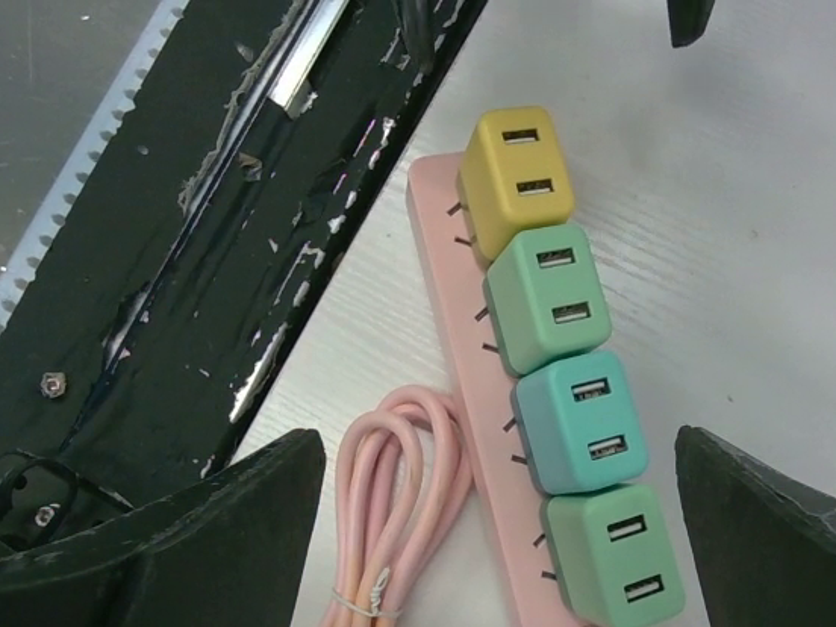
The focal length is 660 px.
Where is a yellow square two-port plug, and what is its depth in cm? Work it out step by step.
Pixel: (512, 180)
Edge pixels: (491, 111), (527, 230)
Size in the image = √((527 - 491)² + (230 - 111)²) = 124 px
Physical size ≈ 4.1 cm
Distance from the camera = focal length · physical size / size in the image = 660 · 4.1 / 124 = 21.8 cm
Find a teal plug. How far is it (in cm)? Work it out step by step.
Pixel: (544, 291)
Edge pixels: (525, 230), (561, 355)
Size in the image = √((561 - 525)² + (355 - 230)²) = 130 px
Physical size ≈ 4.0 cm
Distance from the camera = focal length · physical size / size in the image = 660 · 4.0 / 130 = 20.3 cm
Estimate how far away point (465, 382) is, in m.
0.23
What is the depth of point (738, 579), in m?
0.11
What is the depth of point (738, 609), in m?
0.11
